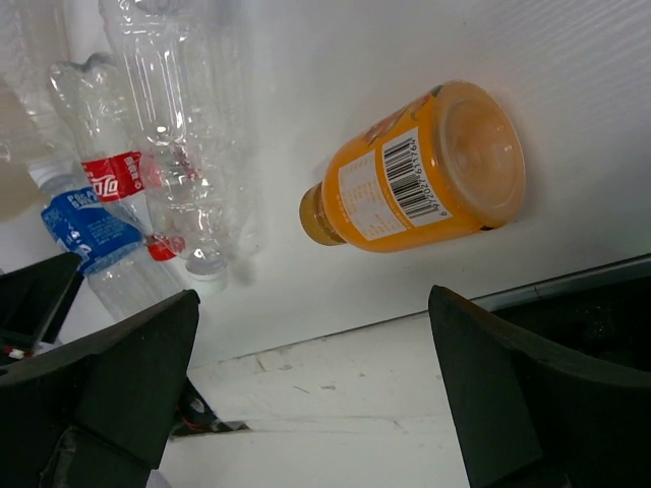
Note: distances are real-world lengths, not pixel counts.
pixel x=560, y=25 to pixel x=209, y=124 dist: 20.9 centimeters
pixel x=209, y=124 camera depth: 27.5 centimeters
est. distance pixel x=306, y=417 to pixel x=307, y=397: 3.8 centimeters
